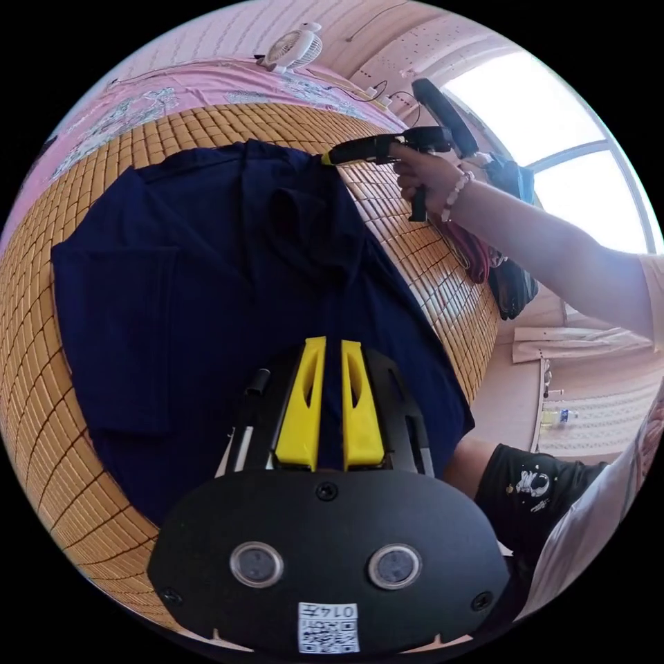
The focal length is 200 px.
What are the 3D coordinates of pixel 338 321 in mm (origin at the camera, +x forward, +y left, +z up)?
(230, -6, 20)

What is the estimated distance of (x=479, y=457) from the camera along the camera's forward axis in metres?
0.30

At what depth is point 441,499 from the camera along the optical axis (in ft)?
0.14

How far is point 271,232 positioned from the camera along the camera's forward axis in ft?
0.66

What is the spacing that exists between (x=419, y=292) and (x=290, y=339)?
243 mm

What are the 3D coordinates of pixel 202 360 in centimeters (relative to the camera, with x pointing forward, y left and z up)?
(15.5, 12.0, -2.0)

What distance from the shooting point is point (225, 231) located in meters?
0.18

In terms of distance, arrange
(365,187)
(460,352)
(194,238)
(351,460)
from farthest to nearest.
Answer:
(460,352) > (365,187) > (194,238) > (351,460)

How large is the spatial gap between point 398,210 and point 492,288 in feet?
1.78

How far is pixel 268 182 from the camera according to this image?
0.674 feet

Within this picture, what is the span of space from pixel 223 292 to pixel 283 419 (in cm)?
15.4

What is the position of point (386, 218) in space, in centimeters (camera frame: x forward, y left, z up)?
(31.8, -9.8, 22.5)

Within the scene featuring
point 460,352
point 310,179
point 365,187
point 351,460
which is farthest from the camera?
point 460,352

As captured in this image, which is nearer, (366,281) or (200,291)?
(200,291)

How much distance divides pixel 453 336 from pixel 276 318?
35.9 centimetres

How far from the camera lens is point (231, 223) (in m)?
0.18

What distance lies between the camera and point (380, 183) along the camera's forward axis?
0.34 metres

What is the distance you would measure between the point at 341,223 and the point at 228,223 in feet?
0.46

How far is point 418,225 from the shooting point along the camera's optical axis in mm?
378

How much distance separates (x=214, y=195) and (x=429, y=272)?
388 millimetres

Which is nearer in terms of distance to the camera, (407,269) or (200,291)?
(200,291)

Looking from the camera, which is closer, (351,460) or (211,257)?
(351,460)

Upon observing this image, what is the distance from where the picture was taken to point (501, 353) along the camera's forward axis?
1379 mm
